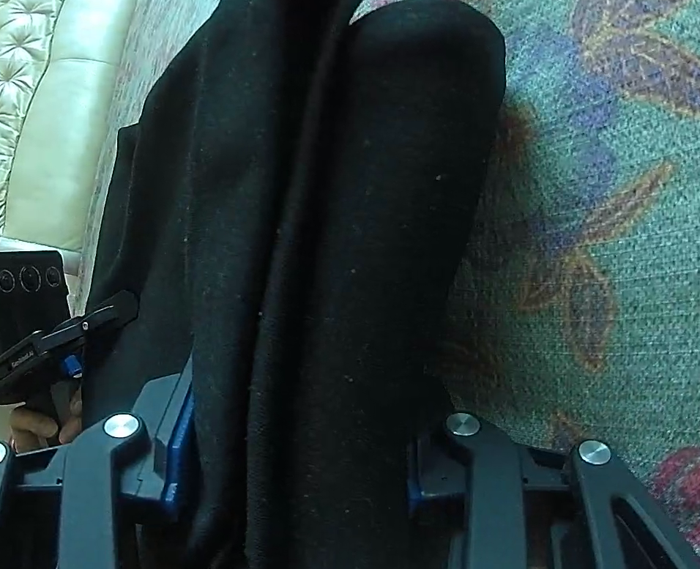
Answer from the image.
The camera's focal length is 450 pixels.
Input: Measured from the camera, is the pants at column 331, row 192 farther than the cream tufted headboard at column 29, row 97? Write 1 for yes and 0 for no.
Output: 0
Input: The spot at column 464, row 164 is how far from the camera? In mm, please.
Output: 88 millimetres
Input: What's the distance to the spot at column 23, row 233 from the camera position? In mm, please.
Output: 1050 millimetres
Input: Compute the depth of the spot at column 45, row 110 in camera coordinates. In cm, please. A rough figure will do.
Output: 108 centimetres
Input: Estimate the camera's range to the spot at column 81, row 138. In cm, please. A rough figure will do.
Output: 112 centimetres
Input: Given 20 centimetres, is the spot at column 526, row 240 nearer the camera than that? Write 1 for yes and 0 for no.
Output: 1
